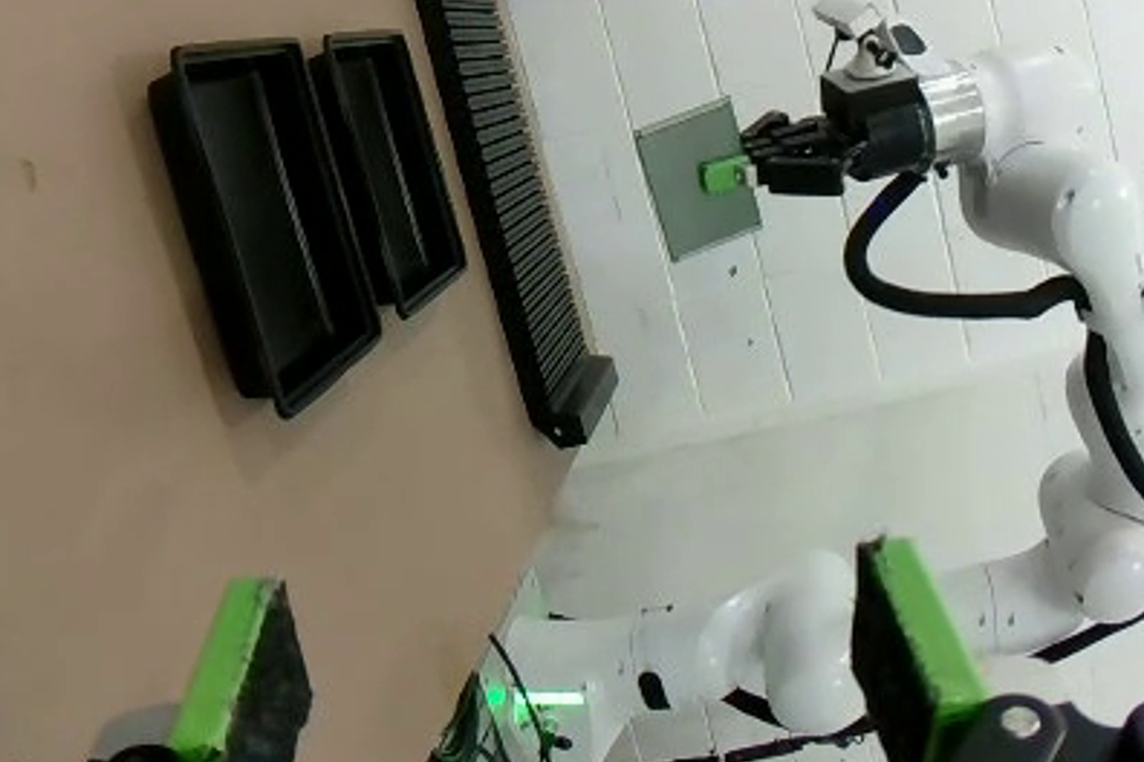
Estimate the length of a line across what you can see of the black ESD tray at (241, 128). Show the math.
Actual span ≈ 19.0 cm
Edges: (215, 43), (317, 395)
Apparent span = √((317 - 215)² + (395 - 43)²) = 366 px
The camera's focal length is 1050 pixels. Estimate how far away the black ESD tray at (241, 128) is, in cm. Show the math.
Depth = focal length · actual span / apparent span = 1050 · 19.0 / 366 = 54.5 cm
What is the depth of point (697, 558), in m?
2.142
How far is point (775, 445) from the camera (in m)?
2.091
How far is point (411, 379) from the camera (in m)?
0.712
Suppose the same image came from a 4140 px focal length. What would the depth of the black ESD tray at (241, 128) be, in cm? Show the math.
Depth = focal length · actual span / apparent span = 4140 · 19.0 / 366 = 214.9 cm
